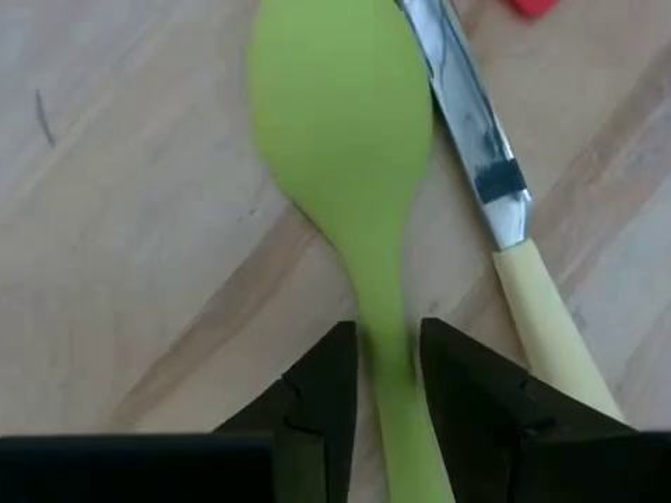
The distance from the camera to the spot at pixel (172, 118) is 0.102 metres.
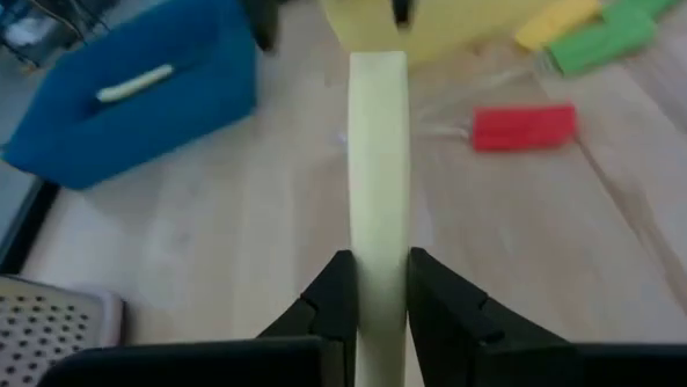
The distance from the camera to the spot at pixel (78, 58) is 0.484 metres.
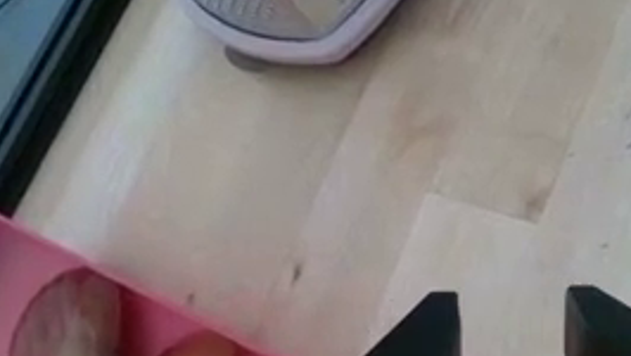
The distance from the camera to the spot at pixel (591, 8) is 0.297 metres.
